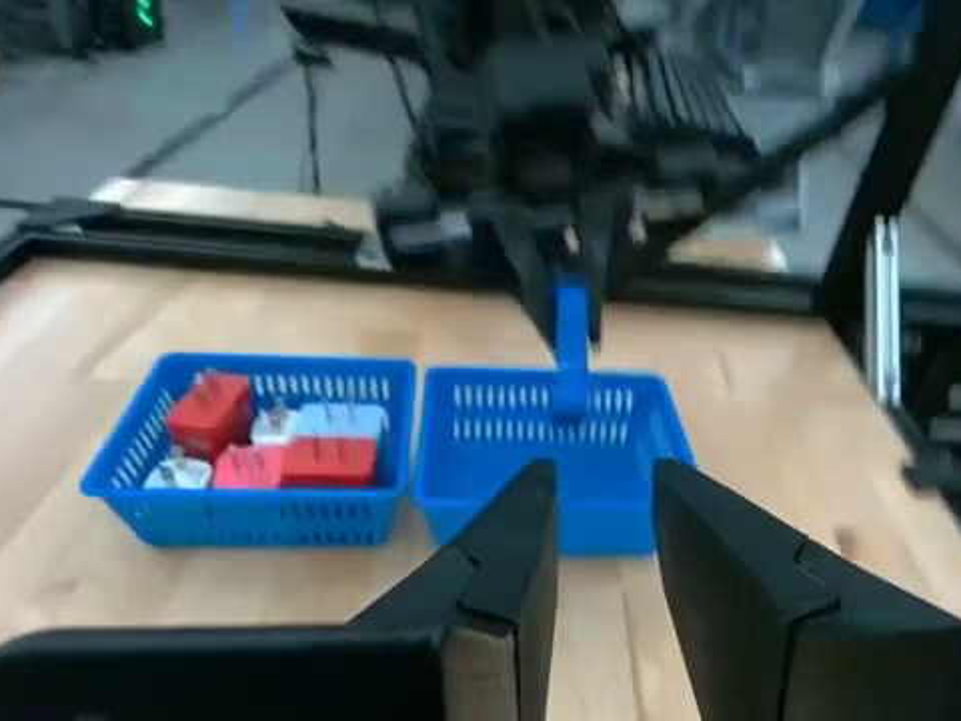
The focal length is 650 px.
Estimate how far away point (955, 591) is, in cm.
37.7
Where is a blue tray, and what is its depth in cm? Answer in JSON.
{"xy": [303, 517], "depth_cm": 33.2}
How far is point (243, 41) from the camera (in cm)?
443.1
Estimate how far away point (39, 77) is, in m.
3.43
